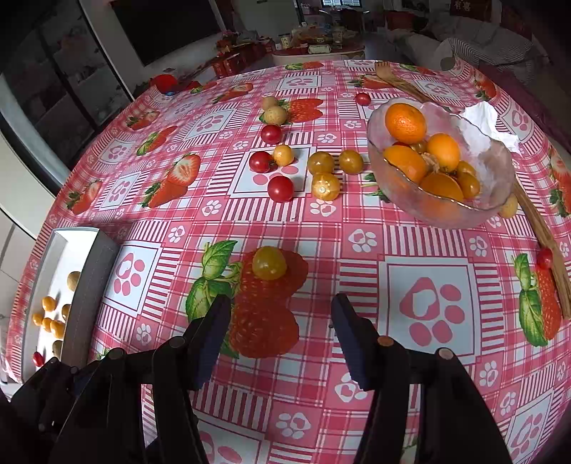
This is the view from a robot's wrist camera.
Q: How much distance separates the camera from the spot at (353, 221)? Measure in cm.
A: approximately 15.1 centimetres
Q: How much distance lies between the spot at (176, 157) and the spot at (229, 113), point to point? Measure in cm.
A: approximately 10.7 centimetres
Q: Camera distance of the spot at (320, 430)? Measure in cm.
A: approximately 8.9 centimetres
Q: Depth order question: does the spot at (232, 199) come after the spot at (386, 221) going away from the camera?
A: yes
Q: Tell me how far into the scene the spot at (176, 157) sits, measured from the camera. Measure in cm.
A: approximately 26.0 centimetres
Q: How far is the spot at (456, 276) from me, looking through this camera? Measure in cm.
A: approximately 11.1 centimetres
Q: How far off is the spot at (229, 113) from whoever took this picture? Measure in cm.
A: approximately 28.8 centimetres
Q: How far is the spot at (386, 221) to the spot at (353, 221)? Measure in cm.
A: approximately 2.5 centimetres
